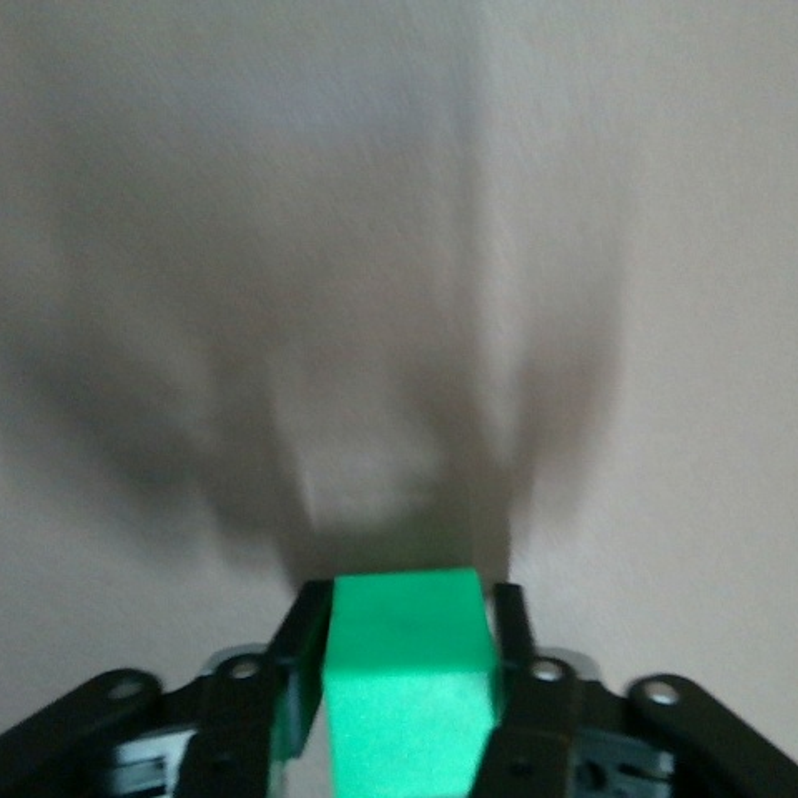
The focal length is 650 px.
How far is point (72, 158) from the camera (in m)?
0.125
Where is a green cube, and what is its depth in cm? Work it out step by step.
Location: (409, 665)
Edge pixels: (325, 683), (494, 683)
Span in pixels = 494 - 325 = 169 px
Physical span ≈ 3.2 cm
Depth = focal length × physical span / span in pixels = 650 × 3.2 / 169 = 12.3 cm
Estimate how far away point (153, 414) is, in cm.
14.2
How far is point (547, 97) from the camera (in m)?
0.128
